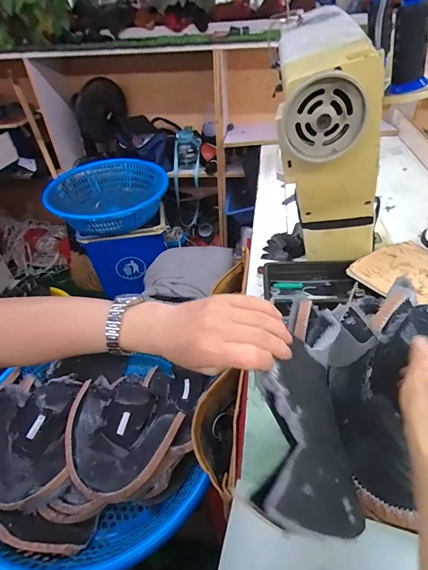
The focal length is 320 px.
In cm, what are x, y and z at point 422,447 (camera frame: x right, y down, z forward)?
(16.3, 12.8, 24.9)

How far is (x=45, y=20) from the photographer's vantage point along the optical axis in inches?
55.65

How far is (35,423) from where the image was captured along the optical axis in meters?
0.65

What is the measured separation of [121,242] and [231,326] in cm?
130.6

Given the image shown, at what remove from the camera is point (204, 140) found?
162.6cm

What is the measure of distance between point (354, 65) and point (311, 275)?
381 millimetres

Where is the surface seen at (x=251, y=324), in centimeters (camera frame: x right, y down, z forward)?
(3.2, 3.3, 26.7)

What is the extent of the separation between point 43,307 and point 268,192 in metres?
0.83

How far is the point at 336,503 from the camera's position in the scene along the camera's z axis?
0.881ft

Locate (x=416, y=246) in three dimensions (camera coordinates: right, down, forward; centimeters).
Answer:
(45.6, -8.6, 71.4)

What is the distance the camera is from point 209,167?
5.397ft

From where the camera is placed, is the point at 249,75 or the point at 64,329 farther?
the point at 249,75

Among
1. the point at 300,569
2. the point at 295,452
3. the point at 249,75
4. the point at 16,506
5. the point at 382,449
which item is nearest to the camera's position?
the point at 295,452

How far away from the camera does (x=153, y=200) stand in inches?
51.66

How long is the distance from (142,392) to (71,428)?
0.518ft

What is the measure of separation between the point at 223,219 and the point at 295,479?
1.53 metres

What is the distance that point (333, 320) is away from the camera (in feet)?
1.23

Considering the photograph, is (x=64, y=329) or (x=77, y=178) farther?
(x=77, y=178)

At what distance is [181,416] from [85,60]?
1.74 meters

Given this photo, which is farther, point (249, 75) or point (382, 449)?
point (249, 75)

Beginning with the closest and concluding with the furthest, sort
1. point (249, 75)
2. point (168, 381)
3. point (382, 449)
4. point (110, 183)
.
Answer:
point (382, 449) < point (168, 381) < point (249, 75) < point (110, 183)

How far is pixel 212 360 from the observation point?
9.99 inches

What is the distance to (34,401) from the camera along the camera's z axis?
0.67 meters
